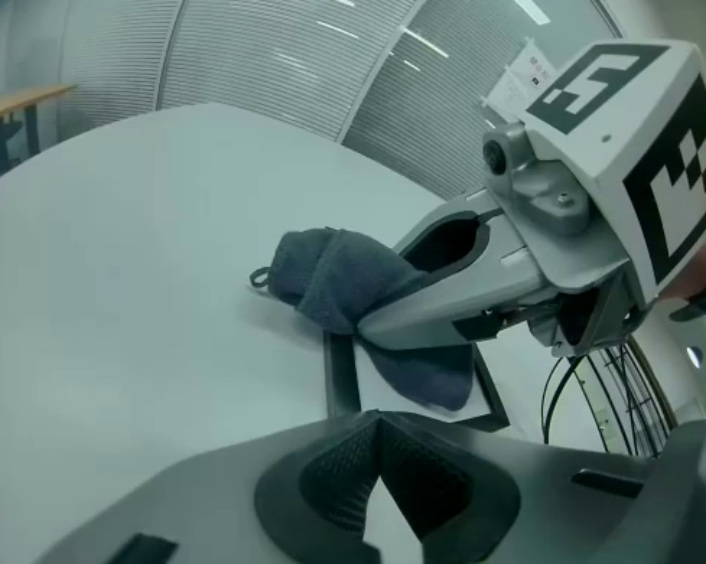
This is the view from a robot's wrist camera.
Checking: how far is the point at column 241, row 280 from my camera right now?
14.2 centimeters
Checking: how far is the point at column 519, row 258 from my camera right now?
7.4 centimeters
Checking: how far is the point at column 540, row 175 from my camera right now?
7.0 centimeters
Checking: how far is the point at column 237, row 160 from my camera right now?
27.4 centimeters
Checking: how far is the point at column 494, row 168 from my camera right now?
9.2 centimeters
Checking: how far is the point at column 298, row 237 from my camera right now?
11.1 centimeters
